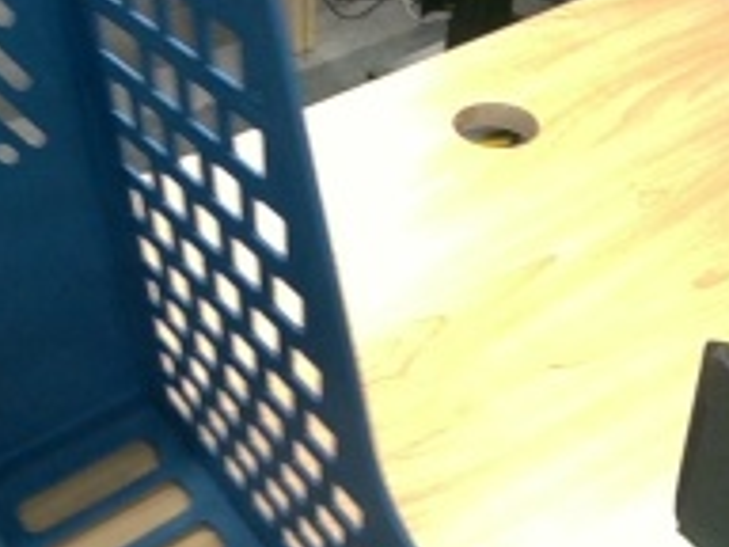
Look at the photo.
Prompt: I'd like to know which is nearer the camera: the spot at pixel x=430, y=355 or the spot at pixel x=598, y=13.
Response: That would be the spot at pixel x=430, y=355.

Prompt: Nearer to camera: the spot at pixel x=355, y=446, or the spot at pixel x=552, y=32?
Response: The spot at pixel x=355, y=446 is the nearer one.

Prompt: Estimate the camera's range to the spot at pixel x=351, y=423.
Response: Around 0.187 m.

